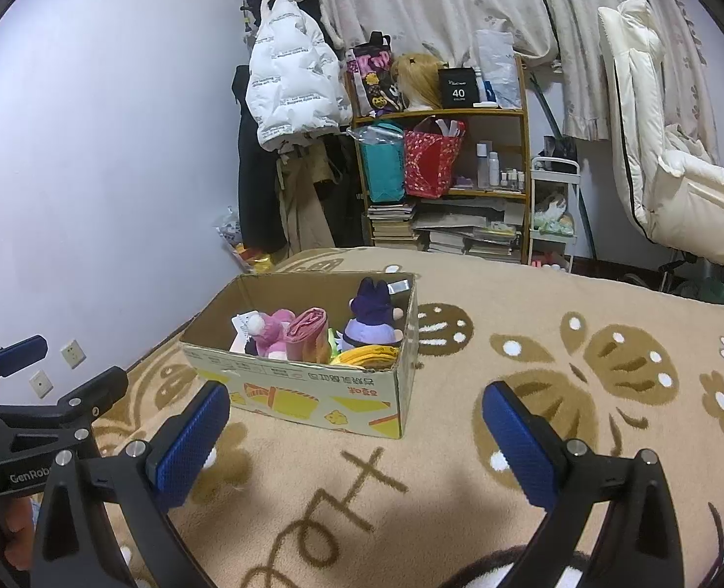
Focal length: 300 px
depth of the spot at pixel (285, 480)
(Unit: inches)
10.0 inches
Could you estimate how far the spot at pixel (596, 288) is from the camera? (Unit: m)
0.442 meters
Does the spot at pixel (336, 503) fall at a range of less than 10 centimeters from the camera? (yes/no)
No
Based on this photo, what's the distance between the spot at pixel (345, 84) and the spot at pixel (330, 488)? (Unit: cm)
126.0 centimeters
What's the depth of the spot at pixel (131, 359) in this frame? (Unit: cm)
99.1 centimeters
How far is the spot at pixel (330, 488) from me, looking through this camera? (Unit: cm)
24.3 centimeters
